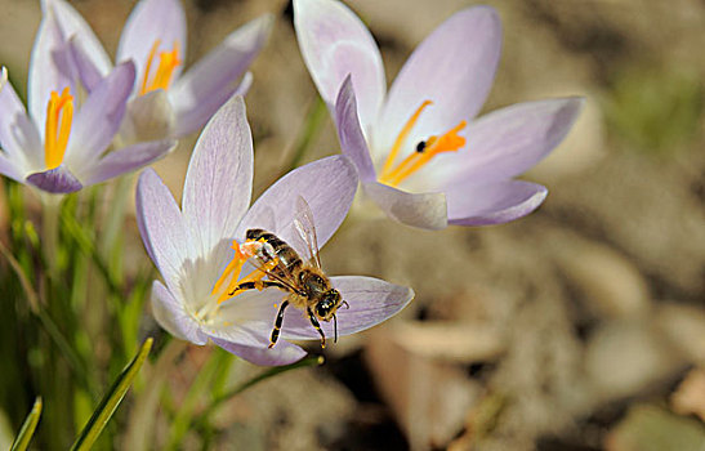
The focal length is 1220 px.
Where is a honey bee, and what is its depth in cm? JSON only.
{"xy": [294, 275], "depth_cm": 13.2}
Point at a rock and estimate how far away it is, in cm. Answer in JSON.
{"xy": [603, 277], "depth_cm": 22.7}
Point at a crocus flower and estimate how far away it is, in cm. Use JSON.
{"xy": [224, 223], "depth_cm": 13.6}
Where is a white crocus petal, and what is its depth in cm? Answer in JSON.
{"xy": [219, 179], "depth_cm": 13.3}
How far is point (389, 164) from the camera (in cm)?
15.6
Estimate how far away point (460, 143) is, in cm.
15.1
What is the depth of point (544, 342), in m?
0.216
